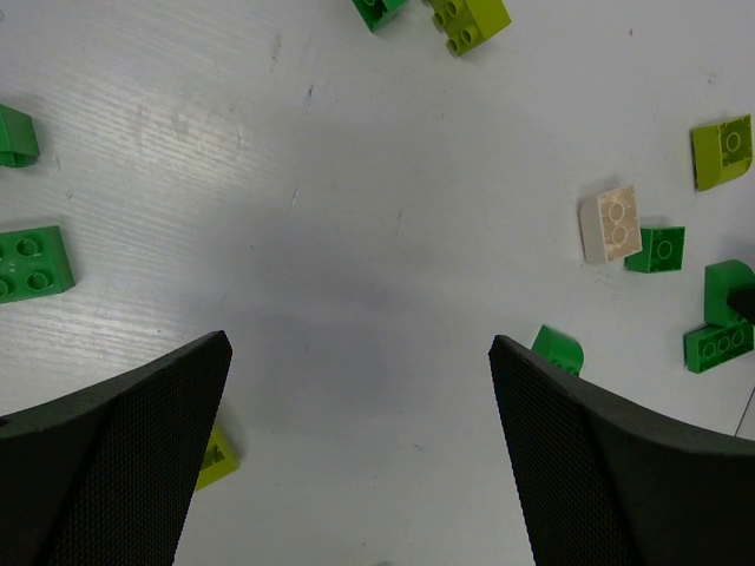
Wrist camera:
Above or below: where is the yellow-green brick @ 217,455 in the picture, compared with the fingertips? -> below
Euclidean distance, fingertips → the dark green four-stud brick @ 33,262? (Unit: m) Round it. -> 0.17 metres
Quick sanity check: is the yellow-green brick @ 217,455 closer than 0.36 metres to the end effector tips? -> yes
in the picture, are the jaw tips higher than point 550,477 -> yes
